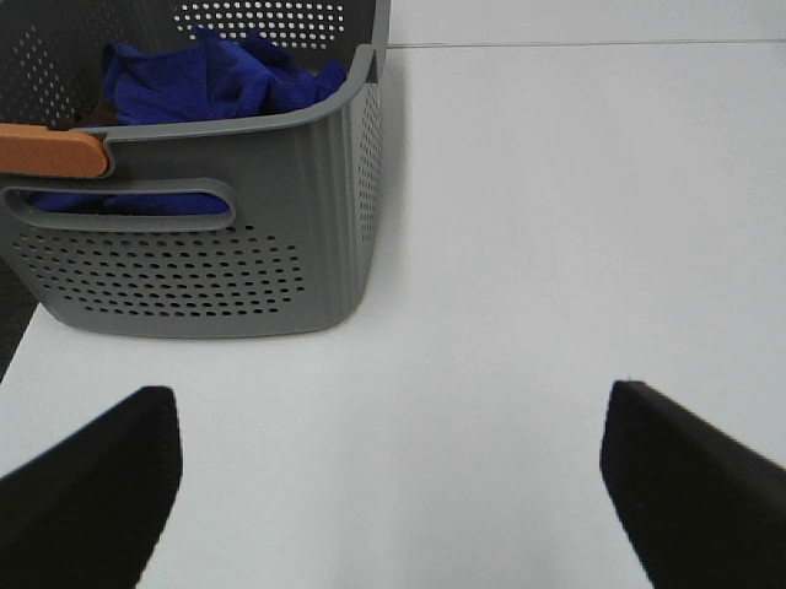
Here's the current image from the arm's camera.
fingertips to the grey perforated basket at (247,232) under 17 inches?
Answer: Yes
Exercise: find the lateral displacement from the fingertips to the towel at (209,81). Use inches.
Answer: Left: 5.0 inches
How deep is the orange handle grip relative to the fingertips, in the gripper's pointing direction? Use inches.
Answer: 7.3 inches
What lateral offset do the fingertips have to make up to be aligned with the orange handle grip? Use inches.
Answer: Left: 6.1 inches
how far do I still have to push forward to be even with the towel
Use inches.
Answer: 14.2 inches
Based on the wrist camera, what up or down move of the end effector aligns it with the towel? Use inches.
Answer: Up: 1.6 inches
